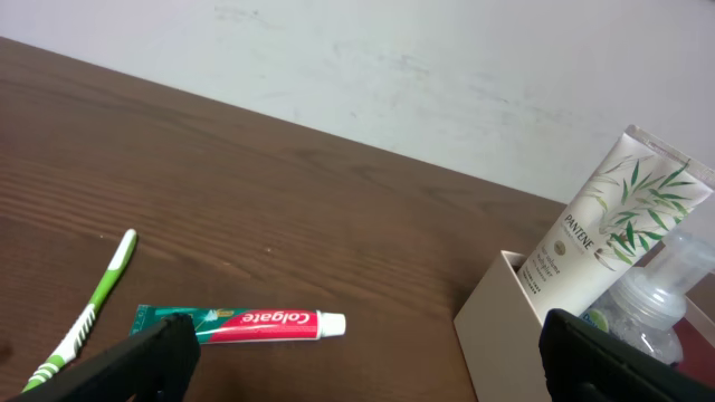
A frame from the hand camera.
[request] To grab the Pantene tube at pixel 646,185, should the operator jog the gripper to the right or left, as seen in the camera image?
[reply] right
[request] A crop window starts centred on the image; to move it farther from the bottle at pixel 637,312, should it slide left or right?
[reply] left
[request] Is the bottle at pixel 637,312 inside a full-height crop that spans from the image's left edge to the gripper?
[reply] no
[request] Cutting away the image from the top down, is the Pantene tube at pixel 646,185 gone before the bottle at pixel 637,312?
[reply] yes
